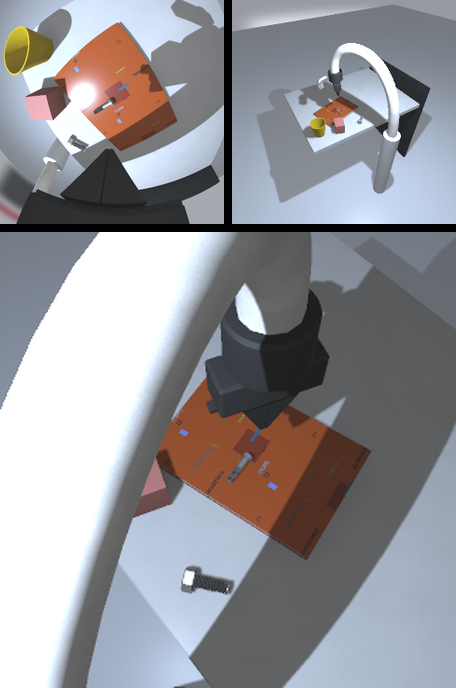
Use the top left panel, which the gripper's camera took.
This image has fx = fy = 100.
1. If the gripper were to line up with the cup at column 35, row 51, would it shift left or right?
Going by the photo, left.
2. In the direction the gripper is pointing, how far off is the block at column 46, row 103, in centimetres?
6.2 centimetres.
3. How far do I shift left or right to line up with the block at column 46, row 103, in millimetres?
Just about 117 millimetres to the left.
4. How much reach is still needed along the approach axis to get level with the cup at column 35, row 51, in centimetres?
5.0 centimetres.
